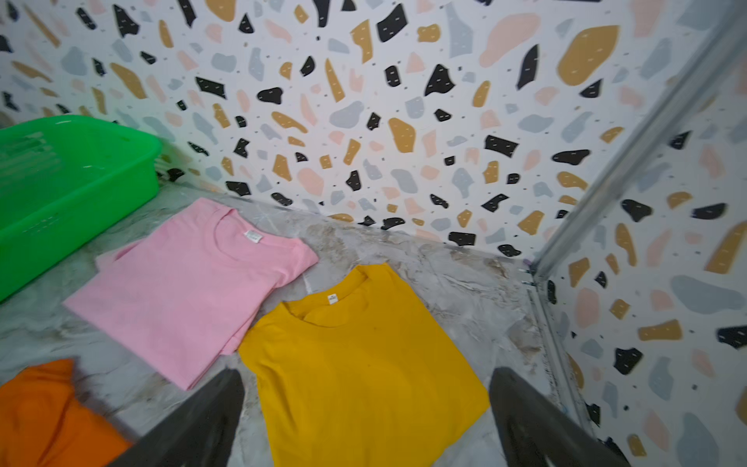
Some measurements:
Straight-line range from the fingertips to the pink t-shirt at column 175, row 295: 0.400m.
In the pointing direction, the distance still to close between the jaws and the orange t-shirt at column 76, row 445 is 0.079m.
The side-to-side move that centers the gripper on the orange t-shirt at column 76, row 445 is 0.291m to the left.
